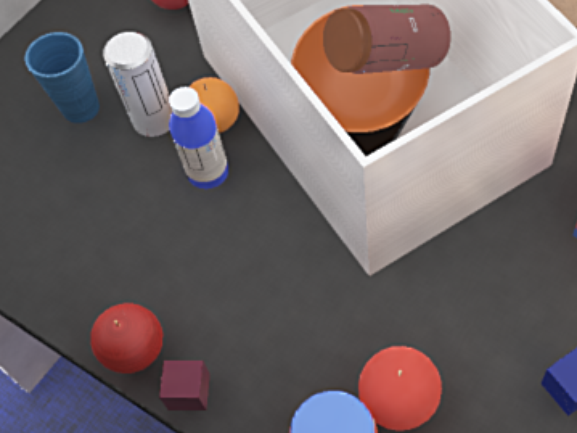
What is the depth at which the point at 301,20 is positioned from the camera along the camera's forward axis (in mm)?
1193

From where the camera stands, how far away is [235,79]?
3.575 feet

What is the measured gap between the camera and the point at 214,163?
104.4 cm

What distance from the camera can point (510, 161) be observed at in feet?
3.203

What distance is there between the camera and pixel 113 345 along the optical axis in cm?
92.1

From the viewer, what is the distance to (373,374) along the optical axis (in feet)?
2.847

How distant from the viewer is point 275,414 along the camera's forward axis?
93.0cm

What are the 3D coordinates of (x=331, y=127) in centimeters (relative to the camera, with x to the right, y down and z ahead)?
(4.1, -8.1, 83.6)

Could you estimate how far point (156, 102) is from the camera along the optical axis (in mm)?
1071

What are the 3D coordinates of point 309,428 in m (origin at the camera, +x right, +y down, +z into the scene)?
(0.019, 0.191, 0.807)

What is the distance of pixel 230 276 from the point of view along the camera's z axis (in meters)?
1.017

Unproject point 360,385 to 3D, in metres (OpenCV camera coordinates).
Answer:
(0.071, 0.167, 0.881)
